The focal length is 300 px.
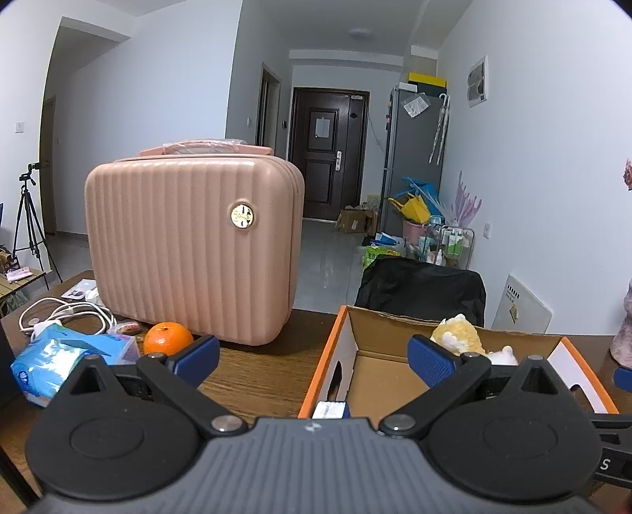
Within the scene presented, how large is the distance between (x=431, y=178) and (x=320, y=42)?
253.6 cm

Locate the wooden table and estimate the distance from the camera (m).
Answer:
(257, 380), 0.317 m

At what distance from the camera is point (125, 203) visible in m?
0.31

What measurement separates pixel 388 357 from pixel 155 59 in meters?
3.22

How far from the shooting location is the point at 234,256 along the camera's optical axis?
1.032 ft

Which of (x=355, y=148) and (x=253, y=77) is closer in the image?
(x=253, y=77)

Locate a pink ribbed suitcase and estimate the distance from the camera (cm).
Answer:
(194, 245), 31.5 cm

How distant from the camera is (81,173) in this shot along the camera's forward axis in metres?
2.57

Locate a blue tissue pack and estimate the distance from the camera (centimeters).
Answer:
[67,356], 20.8 centimeters

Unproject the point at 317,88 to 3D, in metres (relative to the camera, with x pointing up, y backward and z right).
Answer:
(2.693, -3.951, 0.042)

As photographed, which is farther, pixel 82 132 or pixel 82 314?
pixel 82 132

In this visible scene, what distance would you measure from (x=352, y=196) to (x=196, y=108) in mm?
2830

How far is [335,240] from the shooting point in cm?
380.6

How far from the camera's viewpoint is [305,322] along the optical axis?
448mm

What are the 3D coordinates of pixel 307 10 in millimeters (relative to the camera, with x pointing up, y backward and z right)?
(2748, -2315, -73)

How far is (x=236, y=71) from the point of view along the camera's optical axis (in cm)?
219.4

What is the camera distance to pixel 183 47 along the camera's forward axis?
202.5 centimetres

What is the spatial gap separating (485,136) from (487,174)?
10.96 inches

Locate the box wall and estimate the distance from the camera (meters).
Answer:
(344, 356), 0.312 meters

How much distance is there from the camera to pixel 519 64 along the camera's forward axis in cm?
100.1

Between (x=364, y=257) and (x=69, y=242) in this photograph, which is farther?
(x=69, y=242)
